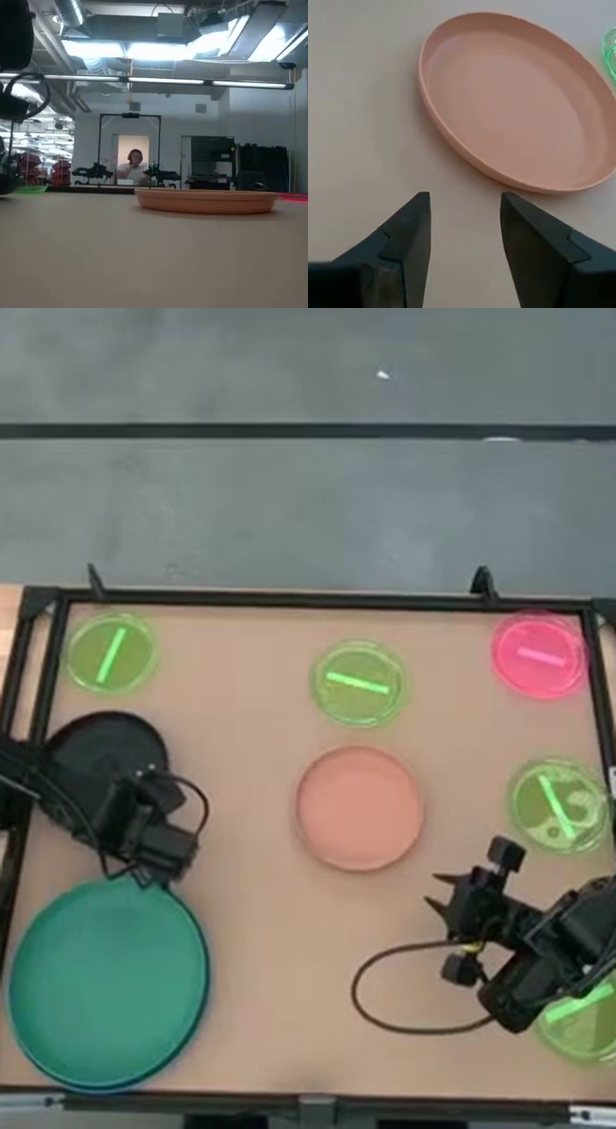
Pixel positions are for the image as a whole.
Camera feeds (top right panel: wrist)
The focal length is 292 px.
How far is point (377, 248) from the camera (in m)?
0.07
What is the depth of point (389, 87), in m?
0.22
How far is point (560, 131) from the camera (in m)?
0.25
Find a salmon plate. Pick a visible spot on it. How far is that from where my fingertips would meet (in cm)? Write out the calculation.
Where the fingertips would meet: pixel (469, 210), depth ≈ 10.9 cm
Salmon plate: pixel (521, 98), depth ≈ 25.7 cm
Forward = object depth − fingertip depth = 25.7 − 10.9 = 14.8 cm
Right of the fingertips ≈ 6.1 cm
Down from the fingertips ≈ -7.4 cm
Distance = √(forward² + right² + down²) = √(14.8² + 6.1² + (-7.4)²) = 17.6 cm
